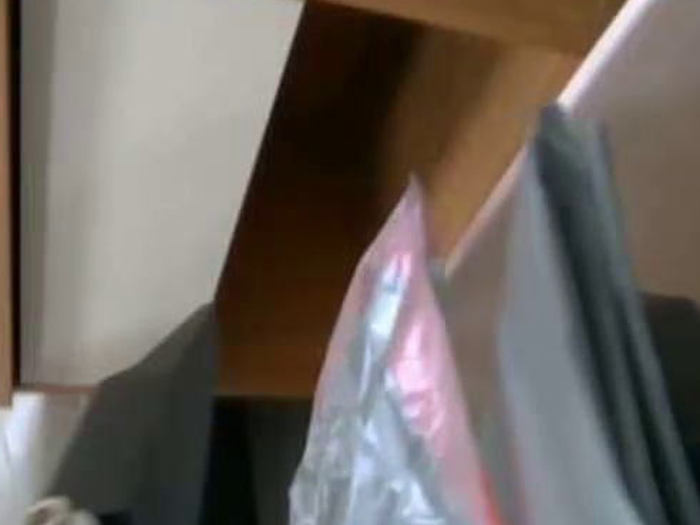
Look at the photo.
Which is closer to the camera if you compare the point at (145,283) and the point at (621,40)?
a. the point at (145,283)
b. the point at (621,40)
b

Distance of the point at (299,128) from the lens?
a. 0.080 metres
b. 0.379 metres
c. 0.826 metres
d. 0.174 metres
c

Would you say the point at (347,73) lies more than 2 metres from where the camera is?
a. Yes
b. No
b

If I'm looking through this camera, how far away is the point at (655,63)?
a. 0.055 metres
b. 0.095 metres
c. 0.166 metres
c

Please give distance of the point at (299,128) from the point at (484,74).
a. 0.529 metres
b. 0.171 metres
c. 0.928 metres
d. 0.301 metres
d

What's the spatial distance between the point at (347,73) and the point at (512,111)?
a. 0.318 metres
b. 0.066 metres
c. 0.145 metres
a

Can you tell how far the point at (512,111) is from the camera?
a. 0.543 metres
b. 0.934 metres
a

How far back from the lens is the point at (484,74)?
a. 2.569 metres
b. 0.276 metres
c. 1.221 metres
d. 0.581 metres
d

